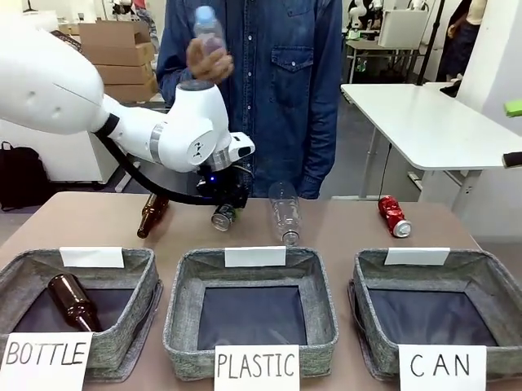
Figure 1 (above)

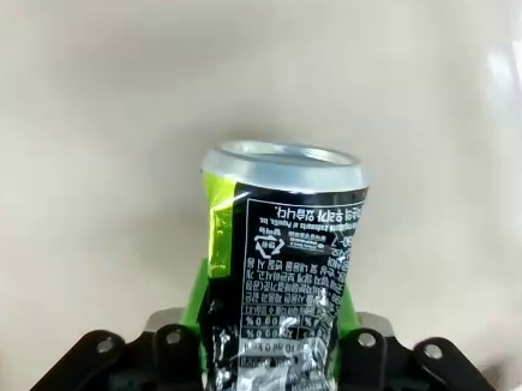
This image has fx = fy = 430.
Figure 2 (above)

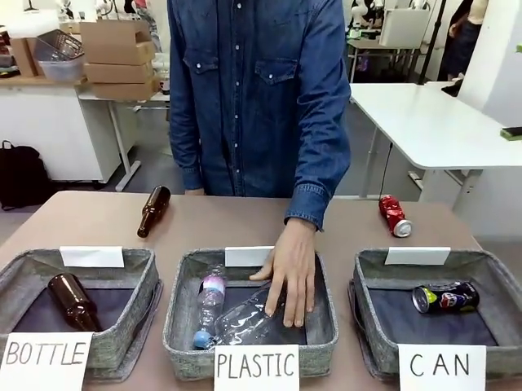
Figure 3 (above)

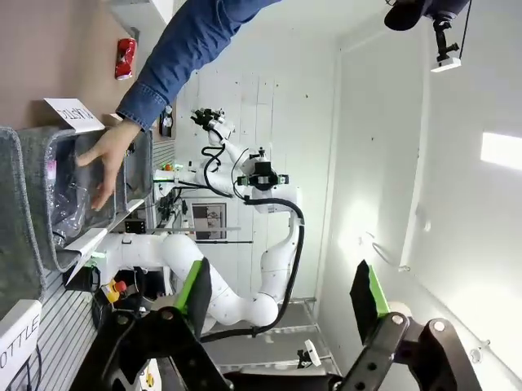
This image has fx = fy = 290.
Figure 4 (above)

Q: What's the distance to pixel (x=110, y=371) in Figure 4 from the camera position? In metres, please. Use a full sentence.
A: The z-distance from the camera to pixel (x=110, y=371) in Figure 4 is 0.070 metres.
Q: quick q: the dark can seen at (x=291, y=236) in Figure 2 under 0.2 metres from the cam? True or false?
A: true
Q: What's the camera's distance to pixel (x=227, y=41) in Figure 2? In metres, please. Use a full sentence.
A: Relative to the camera, pixel (x=227, y=41) in Figure 2 sits at a depth of 0.180 metres.
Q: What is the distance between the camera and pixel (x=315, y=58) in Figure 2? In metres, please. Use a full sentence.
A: The depth at pixel (x=315, y=58) in Figure 2 is 0.183 metres.
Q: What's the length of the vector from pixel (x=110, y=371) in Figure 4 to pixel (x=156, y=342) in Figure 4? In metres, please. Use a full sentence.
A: The segment joining pixel (x=110, y=371) in Figure 4 and pixel (x=156, y=342) in Figure 4 has a length of 0.021 metres.
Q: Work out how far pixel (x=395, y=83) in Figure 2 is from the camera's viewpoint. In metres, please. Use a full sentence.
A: The distance between the lens and pixel (x=395, y=83) in Figure 2 is 0.186 metres.
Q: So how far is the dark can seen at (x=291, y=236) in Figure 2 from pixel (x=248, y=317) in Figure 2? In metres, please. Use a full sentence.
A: The segment joining the dark can seen at (x=291, y=236) in Figure 2 and pixel (x=248, y=317) in Figure 2 has a length of 0.025 metres.
